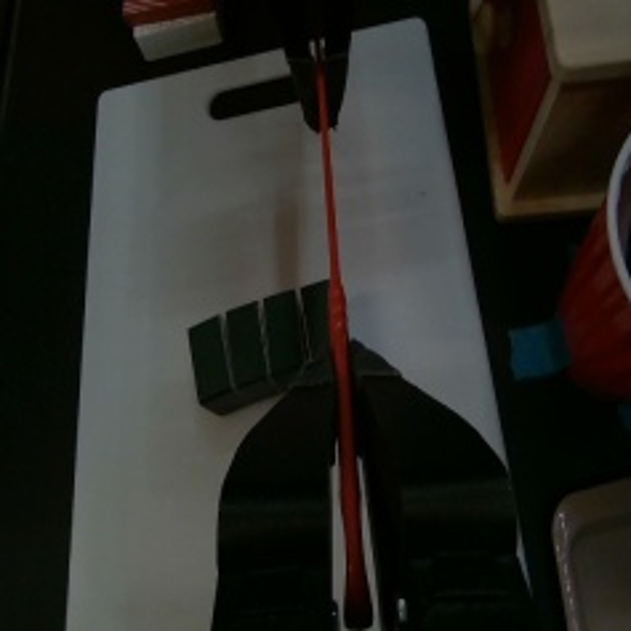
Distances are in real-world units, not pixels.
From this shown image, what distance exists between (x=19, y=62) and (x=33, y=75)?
2.0 centimetres

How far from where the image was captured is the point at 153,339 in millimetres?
311

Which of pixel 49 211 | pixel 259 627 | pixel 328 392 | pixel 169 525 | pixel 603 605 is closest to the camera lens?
pixel 259 627

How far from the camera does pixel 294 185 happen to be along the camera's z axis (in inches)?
12.90

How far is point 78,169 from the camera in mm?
365

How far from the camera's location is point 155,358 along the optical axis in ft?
1.00

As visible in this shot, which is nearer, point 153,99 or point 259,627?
point 259,627

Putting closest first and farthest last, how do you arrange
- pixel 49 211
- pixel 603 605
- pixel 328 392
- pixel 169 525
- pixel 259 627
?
pixel 259 627
pixel 328 392
pixel 603 605
pixel 169 525
pixel 49 211

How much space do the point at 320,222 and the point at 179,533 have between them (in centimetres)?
19.0

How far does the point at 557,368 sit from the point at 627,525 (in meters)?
0.07

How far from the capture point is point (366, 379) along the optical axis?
0.354ft

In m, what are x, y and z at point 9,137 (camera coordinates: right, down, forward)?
(-0.280, -0.122, 0.383)

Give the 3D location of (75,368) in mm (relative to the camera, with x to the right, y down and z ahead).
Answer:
(-180, 30, 313)

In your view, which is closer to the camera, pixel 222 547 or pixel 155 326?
pixel 222 547

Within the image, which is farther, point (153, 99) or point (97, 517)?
point (153, 99)

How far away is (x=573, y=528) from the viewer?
9.27 inches

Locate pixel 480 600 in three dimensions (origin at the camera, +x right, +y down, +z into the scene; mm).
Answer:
(27, 35, 66)

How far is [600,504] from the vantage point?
9.25 inches

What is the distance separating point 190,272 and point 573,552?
289 mm

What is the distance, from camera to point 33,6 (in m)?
0.42

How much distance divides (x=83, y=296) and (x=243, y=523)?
0.31 metres

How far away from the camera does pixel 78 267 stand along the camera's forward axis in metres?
0.34

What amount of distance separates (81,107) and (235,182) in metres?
0.17
